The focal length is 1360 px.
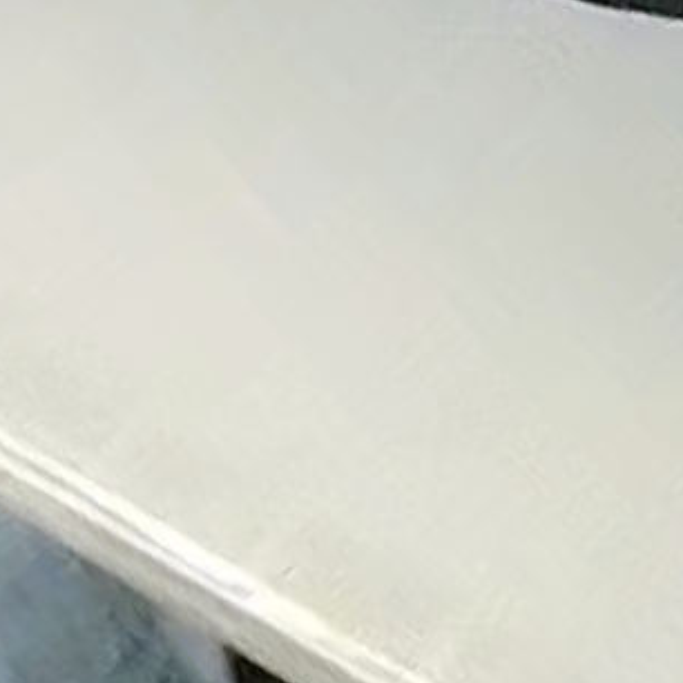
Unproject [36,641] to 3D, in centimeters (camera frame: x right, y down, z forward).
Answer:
(-12.3, 12.2, 57.6)

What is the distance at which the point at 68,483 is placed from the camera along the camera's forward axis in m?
0.403

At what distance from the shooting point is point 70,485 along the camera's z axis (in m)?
0.404

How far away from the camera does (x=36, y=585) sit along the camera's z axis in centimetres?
58.0

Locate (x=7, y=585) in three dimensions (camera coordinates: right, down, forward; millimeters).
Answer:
(-136, 99, 577)

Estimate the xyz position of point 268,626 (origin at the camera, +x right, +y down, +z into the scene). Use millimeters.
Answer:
(-19, 78, 382)

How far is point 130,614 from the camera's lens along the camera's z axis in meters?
0.589

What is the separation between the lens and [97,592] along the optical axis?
0.585 meters

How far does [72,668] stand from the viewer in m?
0.583

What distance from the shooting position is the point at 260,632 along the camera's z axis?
385 mm

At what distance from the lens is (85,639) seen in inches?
22.95

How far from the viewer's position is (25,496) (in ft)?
1.328
